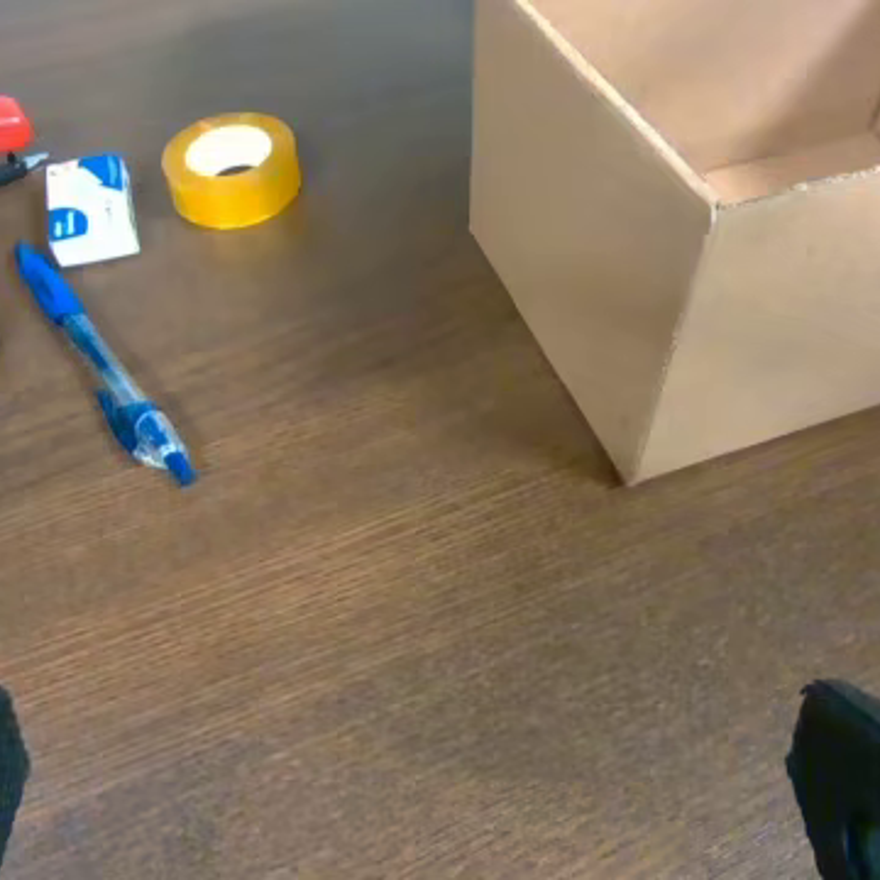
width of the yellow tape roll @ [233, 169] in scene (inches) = 2
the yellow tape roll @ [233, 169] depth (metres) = 0.32
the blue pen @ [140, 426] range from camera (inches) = 10
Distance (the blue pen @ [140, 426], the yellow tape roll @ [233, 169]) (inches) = 5
